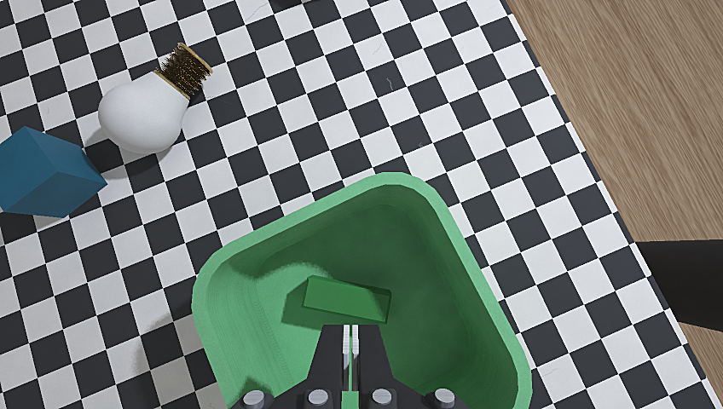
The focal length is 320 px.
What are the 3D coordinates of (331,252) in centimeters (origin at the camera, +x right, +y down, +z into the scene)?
(-2.0, 3.2, 21.2)

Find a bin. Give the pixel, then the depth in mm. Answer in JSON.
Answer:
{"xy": [370, 250], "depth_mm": 212}

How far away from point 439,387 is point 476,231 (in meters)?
0.099

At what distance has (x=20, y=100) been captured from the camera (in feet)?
0.764

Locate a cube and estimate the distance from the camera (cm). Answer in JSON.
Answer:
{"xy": [45, 175], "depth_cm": 18.6}

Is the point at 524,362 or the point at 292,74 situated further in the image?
the point at 292,74

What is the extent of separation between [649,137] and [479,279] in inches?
40.81

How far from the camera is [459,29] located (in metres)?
0.237

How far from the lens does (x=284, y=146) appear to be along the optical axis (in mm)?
226

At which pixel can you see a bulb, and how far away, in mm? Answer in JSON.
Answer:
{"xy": [153, 104], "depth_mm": 192}

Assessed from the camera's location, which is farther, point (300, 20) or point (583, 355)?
point (300, 20)

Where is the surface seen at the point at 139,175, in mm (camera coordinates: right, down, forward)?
(-157, -21, 224)

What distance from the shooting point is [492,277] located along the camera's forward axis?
212mm

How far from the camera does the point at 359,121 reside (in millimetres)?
228

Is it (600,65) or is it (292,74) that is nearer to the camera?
(292,74)

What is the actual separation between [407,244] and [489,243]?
56 mm

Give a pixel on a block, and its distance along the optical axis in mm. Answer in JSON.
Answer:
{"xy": [347, 299], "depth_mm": 187}

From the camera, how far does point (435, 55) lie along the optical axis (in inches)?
9.23

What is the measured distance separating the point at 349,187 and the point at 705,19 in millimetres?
1344

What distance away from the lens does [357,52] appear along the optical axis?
23.6cm

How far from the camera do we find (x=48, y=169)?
0.613ft
